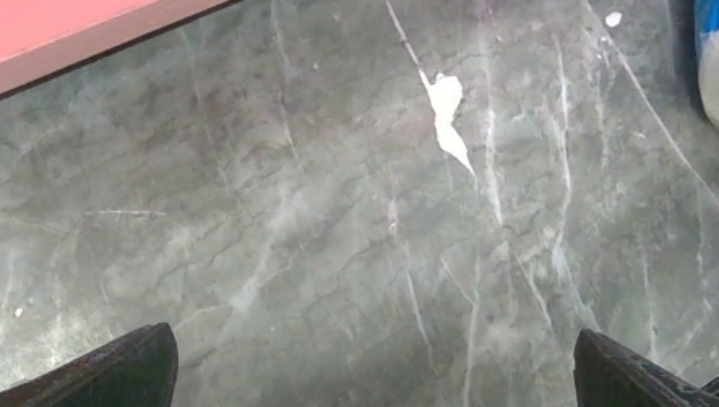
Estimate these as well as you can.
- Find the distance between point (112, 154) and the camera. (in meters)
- ~0.205 m
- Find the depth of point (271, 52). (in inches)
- ~8.9 in
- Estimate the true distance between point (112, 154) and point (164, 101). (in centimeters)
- ~2.2 cm
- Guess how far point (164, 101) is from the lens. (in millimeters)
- ~213 mm
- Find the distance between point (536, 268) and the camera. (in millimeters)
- ~228 mm
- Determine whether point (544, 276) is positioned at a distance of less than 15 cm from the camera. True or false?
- False
